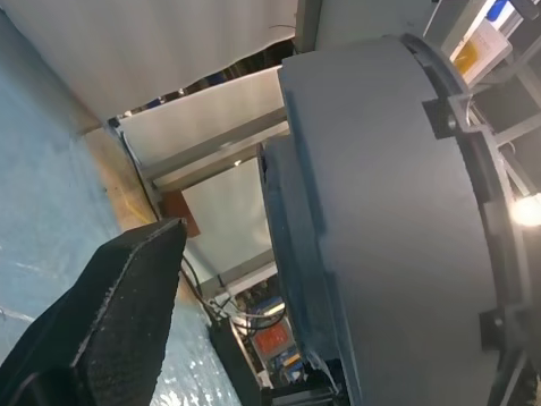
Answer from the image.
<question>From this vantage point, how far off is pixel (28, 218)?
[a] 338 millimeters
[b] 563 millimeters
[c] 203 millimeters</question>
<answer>[a] 338 millimeters</answer>
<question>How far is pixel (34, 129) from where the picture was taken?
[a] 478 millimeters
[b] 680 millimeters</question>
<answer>[a] 478 millimeters</answer>
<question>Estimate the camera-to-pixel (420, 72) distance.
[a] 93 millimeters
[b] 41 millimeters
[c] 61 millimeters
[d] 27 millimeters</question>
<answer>[a] 93 millimeters</answer>
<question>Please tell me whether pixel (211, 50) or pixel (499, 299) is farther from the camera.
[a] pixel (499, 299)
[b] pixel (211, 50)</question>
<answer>[b] pixel (211, 50)</answer>
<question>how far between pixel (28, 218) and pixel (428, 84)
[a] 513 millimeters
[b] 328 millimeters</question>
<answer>[b] 328 millimeters</answer>
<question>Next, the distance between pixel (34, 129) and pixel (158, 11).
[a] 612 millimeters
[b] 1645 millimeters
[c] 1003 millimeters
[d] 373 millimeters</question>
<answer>[d] 373 millimeters</answer>
